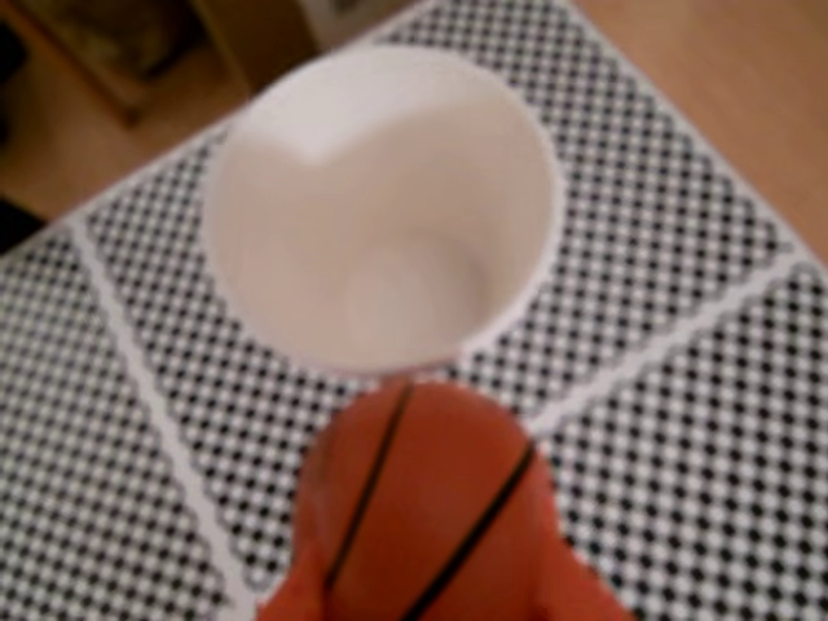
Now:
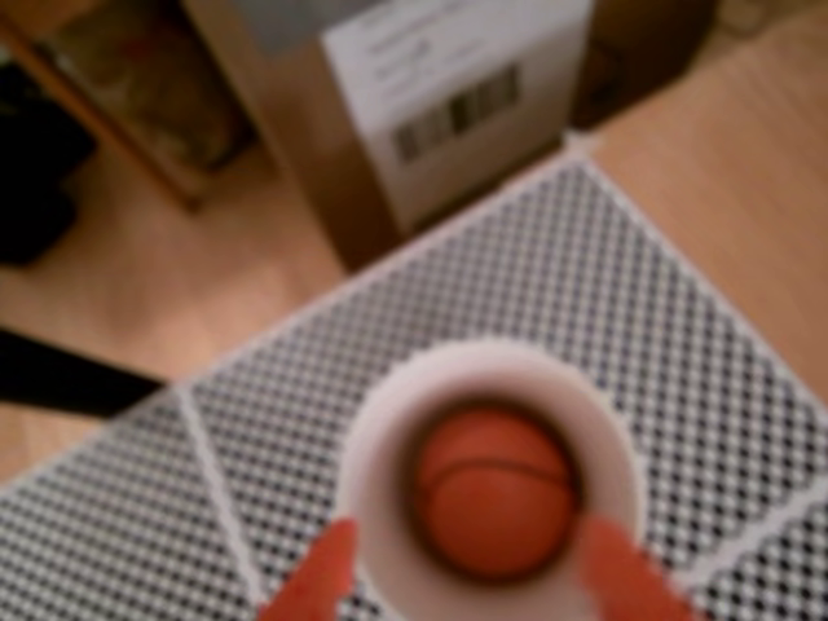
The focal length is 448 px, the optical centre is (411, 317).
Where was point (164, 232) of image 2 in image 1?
[103, 147]
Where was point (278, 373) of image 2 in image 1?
[181, 196]
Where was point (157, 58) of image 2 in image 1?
out of view
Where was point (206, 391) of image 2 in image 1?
[101, 220]
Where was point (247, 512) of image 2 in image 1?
[150, 339]
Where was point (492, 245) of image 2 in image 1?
hidden
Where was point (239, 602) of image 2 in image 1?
[143, 427]
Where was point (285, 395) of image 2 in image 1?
[188, 218]
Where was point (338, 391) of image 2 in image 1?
hidden
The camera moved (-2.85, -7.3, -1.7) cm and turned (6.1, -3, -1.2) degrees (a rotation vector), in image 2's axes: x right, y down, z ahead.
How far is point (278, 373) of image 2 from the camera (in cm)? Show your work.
Same point in image 1: (181, 196)
Lens distortion: small
Without the rotation = (181, 196) rotated by (-6.1, 3, 1.2) degrees = (217, 244)
Parallax in y = 244 - 373 = -129 px
Pixels from centre = 244 - 317 = -73 px
Depth = (focal length * move down - pixels from centre * move ahead) / parallax = (448 * (-7.3) - (-73) * (-1.7)) / (-129) = (-3270.4 - 124.1) / (-129) = -3394.5 / (-129) = 26.3 cm
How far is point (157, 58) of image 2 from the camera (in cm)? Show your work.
Same point in image 1: out of view, so can't triangulate
Estimated depth ≈ 81.3 cm
